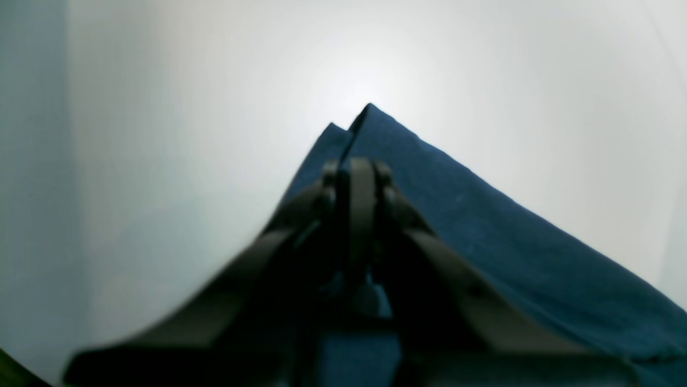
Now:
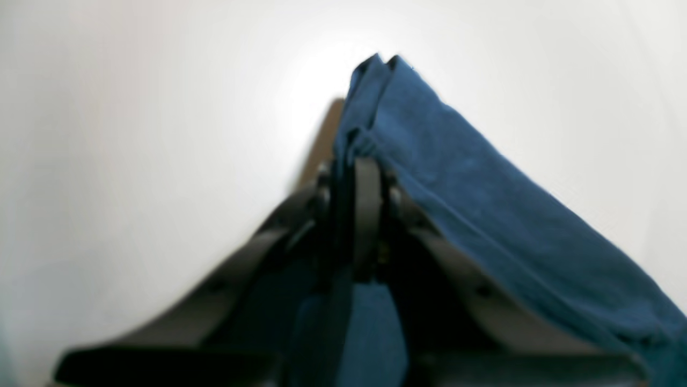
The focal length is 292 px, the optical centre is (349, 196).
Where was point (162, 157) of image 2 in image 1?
[230, 122]
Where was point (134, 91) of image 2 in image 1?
[206, 64]
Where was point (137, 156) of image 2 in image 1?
[209, 120]
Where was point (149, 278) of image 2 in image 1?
[220, 226]
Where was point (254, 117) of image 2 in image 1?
[306, 88]
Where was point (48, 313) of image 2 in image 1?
[137, 251]
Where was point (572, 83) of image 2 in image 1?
[597, 60]
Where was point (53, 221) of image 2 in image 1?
[142, 174]
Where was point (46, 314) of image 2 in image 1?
[136, 252]
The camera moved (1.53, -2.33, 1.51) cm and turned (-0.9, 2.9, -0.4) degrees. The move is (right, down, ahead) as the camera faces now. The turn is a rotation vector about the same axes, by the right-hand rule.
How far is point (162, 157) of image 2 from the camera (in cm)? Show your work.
Same point in image 1: (230, 122)
Lens distortion: small
Without the rotation = (230, 122) rotated by (0.9, -2.9, 0.4) degrees = (212, 114)
Shift in x = 212 − 162 = 50 px
Pixels from centre = 212 − 349 = -137 px
Depth = (focal length × move right − pixels from centre × move ahead) ÷ shift = (292 × 1.53 − (-137) × 1.51) ÷ 50 = (446.76 − (-206.87)) ÷ 50 = 653.63 ÷ 50 = 13.1 cm
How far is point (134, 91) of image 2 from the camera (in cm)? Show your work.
Same point in image 1: (206, 64)
Lens distortion: small
Without the rotation = (206, 64) rotated by (0.9, -2.9, 0.4) degrees = (187, 54)
Shift in x = 187 − 134 = 53 px
Pixels from centre = 187 − 349 = -162 px
Depth = (focal length × move right − pixels from centre × move ahead) ÷ shift = (292 × 1.53 − (-162) × 1.51) ÷ 53 = (446.76 − (-244.62)) ÷ 53 = 691.38 ÷ 53 = 13.0 cm
